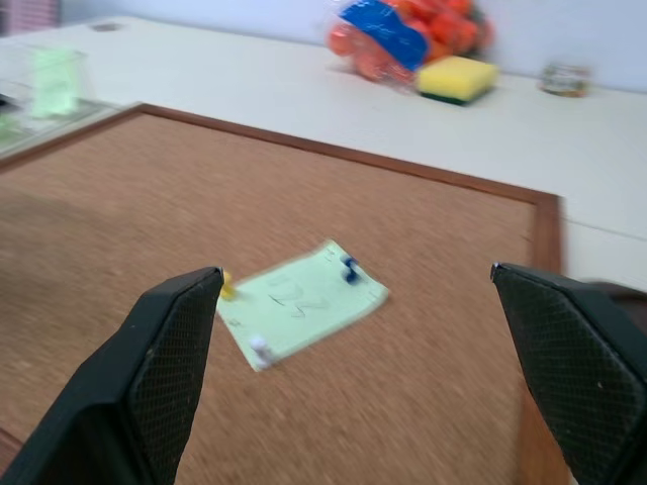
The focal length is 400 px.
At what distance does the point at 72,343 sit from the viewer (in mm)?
169

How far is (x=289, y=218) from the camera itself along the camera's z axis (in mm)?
248

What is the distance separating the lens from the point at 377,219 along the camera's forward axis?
0.25 meters

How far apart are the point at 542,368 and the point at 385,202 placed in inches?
7.63

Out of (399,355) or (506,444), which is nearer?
(506,444)

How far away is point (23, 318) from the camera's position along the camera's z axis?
0.586 ft

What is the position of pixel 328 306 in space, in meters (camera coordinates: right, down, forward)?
(0.005, 0.031, 0.190)

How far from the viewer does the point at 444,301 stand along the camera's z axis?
196mm

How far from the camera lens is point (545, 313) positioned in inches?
3.10

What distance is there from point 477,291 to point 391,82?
380mm

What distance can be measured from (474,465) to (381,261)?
109 mm

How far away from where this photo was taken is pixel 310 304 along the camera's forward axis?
7.50 inches

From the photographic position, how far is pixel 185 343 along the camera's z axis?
74mm

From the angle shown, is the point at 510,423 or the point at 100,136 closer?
the point at 510,423

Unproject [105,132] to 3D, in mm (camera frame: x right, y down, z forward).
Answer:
(-186, -95, 345)

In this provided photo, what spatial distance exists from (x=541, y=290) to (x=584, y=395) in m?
0.02

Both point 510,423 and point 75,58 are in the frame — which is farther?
point 75,58

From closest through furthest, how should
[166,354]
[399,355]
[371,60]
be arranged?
[166,354], [399,355], [371,60]

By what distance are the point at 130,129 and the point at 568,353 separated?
373 mm

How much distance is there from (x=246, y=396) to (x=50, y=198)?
203 millimetres

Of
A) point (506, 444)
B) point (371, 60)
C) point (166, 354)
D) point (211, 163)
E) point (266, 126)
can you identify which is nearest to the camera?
point (166, 354)

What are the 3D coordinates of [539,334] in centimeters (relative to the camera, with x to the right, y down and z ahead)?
(4.6, 1.9, 8.0)

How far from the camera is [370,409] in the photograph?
149 millimetres
